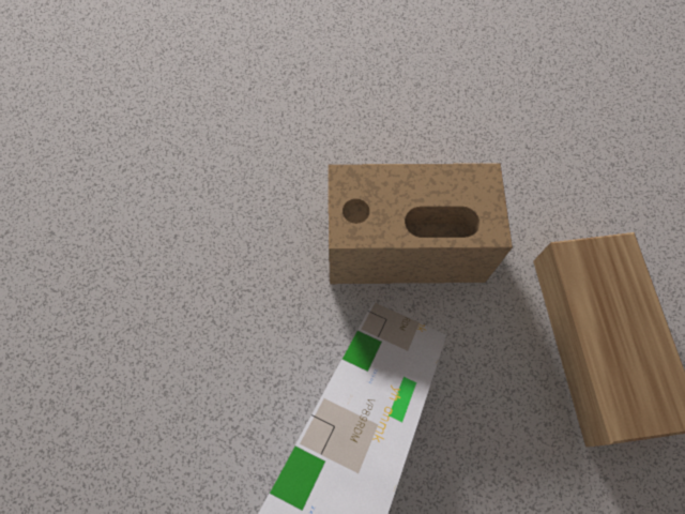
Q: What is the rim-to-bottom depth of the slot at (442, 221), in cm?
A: around 2.6cm
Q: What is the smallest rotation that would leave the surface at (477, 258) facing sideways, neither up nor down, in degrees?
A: around 0°
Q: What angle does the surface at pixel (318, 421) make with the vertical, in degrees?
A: around 58°
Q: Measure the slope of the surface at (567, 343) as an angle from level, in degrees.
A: around 90°
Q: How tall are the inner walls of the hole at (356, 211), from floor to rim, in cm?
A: around 0.7cm
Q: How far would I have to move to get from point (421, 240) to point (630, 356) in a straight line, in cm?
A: around 14.8cm
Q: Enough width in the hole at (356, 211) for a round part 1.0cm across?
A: yes
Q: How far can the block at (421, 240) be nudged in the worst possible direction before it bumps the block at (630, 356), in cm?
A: around 3.6cm
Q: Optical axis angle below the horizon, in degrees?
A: around 68°
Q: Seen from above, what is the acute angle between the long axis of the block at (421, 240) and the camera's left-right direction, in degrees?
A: around 1°
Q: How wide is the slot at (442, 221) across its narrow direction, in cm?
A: around 2.2cm
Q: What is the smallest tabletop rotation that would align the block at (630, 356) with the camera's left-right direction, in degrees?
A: around 82°
